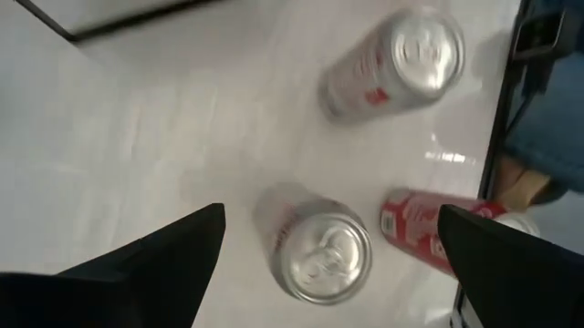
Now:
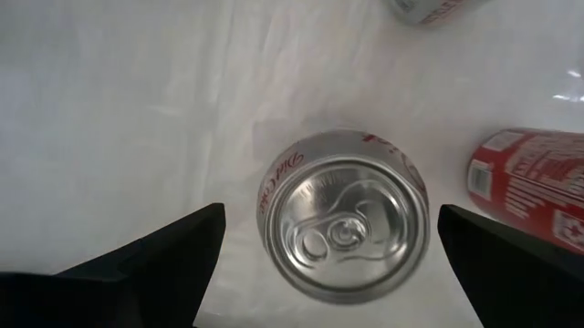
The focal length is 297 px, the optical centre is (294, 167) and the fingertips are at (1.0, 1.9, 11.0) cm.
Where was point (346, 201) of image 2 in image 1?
[328, 241]
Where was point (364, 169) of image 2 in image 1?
[337, 221]
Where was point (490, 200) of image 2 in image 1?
[396, 237]
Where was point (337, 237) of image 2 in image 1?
[325, 263]
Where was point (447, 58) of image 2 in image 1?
[362, 144]
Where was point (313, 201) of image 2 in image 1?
[310, 242]
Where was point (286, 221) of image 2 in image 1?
[294, 256]
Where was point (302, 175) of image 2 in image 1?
[303, 227]
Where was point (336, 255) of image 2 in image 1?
[325, 274]
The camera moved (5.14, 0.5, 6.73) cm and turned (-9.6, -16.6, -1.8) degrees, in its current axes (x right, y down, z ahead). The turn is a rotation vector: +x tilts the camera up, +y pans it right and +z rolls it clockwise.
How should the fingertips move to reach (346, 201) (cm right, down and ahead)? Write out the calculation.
Same point in image 1: (328, 241)
Lens distortion: small
Corrected for the turn = (328, 241) rotated by (9.6, 16.6, 1.8) degrees = (417, 196)
Disparity in x = 417 - 346 = 71 px
Pixels from centre = 417 - 294 = 123 px
Depth = (focal length · move right - pixels from centre · move ahead) / disparity = (297 · 5.14 - 123 · 6.73) / 71 = (1526.58 - 827.79) / 71 = 698.79 / 71 = 9.8 cm
Right of the camera = (x - centre x) · depth / focal length = (346 - 294) · 9.8 / 297 = 1.7 cm
Down from the camera = (y - centre y) · depth / focal length = (201 - 167) · 9.8 / 297 = 1.1 cm
Offset = (right, down, depth) - fingertips = (1.7, 1.1, 9.8) - (1.0, 1.9, 11.0) = (0.7, -0.8, -1.2) cm
Is that point where the fingertips would close? maybe
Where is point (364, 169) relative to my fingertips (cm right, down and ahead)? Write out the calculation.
Same point in image 1: (337, 221)
Lens distortion: small
Corrected for the turn = (337, 221) rotated by (9.6, 16.6, 1.8) degrees = (429, 176)
Disparity in x = 429 - 364 = 65 px
Pixels from centre = 429 - 294 = 135 px
Depth = (focal length · move right - pixels from centre · move ahead) / disparity = (297 · 5.14 - 135 · 6.73) / 65 = (1526.58 - 908.55) / 65 = 618.03 / 65 = 9.5 cm
Right of the camera = (x - centre x) · depth / focal length = (364 - 294) · 9.5 / 297 = 2.2 cm
Down from the camera = (y - centre y) · depth / focal length = (169 - 167) · 9.5 / 297 = 0.1 cm
Offset = (right, down, depth) - fingertips = (2.2, 0.1, 9.5) - (1.0, 1.9, 11.0) = (1.2, -1.8, -1.5) cm
Is that point where the fingertips would close? no
